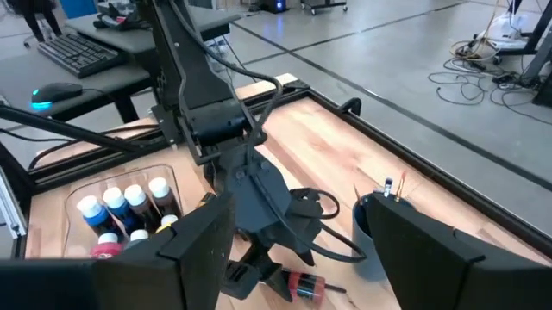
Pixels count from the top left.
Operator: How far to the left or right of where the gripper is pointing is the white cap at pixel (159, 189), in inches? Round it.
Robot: left by 8
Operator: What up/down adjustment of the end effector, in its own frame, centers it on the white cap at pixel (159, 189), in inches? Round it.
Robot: down by 6
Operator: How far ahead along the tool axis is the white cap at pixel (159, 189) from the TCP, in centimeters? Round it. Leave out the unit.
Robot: 31
